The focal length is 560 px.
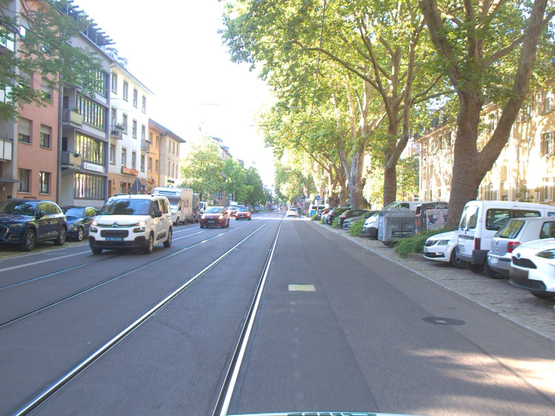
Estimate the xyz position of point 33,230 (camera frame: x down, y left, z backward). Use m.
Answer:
(0.71, 8.19, -19.21)

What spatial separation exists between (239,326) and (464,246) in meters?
8.75

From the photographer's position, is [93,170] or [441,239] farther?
[93,170]

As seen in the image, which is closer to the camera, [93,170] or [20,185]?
[20,185]

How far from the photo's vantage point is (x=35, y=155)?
35452mm

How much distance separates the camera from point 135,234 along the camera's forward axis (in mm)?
17153

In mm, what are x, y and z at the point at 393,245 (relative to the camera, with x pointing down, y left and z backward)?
(1517, -4878, -23458)

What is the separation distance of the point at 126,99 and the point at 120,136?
13.7 ft

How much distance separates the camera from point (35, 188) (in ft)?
116

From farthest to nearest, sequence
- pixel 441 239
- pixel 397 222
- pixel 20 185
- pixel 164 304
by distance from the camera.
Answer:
pixel 20 185 > pixel 397 222 > pixel 441 239 > pixel 164 304

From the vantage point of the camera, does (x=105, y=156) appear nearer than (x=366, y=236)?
No

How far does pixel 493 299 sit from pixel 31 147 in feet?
104

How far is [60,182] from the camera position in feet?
128

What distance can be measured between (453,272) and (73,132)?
1353 inches

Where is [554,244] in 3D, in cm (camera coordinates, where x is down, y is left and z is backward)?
(58, -450, -893)

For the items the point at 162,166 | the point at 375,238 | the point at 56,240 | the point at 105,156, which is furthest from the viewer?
the point at 162,166

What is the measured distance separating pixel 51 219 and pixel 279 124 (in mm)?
37377

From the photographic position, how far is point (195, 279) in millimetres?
11629

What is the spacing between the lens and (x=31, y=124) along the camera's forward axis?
3504 cm

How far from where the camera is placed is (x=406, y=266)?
632 inches

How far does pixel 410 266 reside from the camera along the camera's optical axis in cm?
1565

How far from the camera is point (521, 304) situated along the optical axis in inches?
365

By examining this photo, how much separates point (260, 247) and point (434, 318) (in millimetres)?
13004
